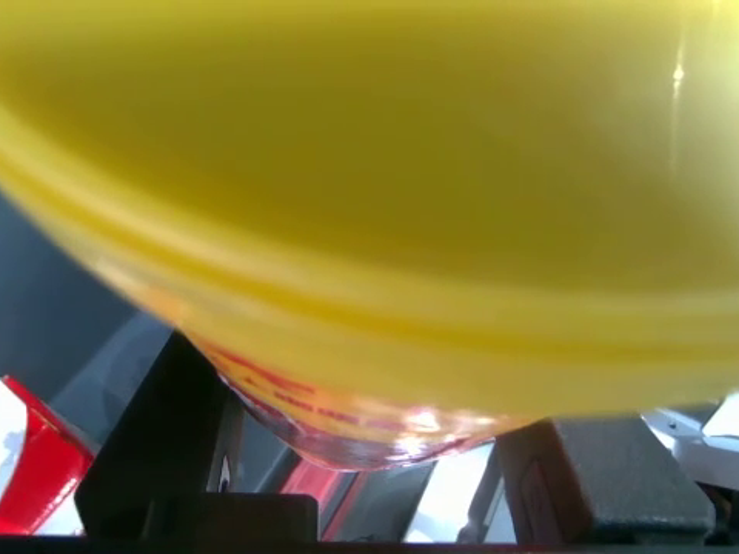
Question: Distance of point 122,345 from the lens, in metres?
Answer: 0.312 m

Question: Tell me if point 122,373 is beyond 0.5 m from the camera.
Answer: No

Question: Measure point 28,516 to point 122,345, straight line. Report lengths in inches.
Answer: 7.0 in

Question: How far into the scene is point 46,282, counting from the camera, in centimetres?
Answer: 32.1 cm

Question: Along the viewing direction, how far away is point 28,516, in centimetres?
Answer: 14.6 cm

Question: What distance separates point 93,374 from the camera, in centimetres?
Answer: 30.0 cm

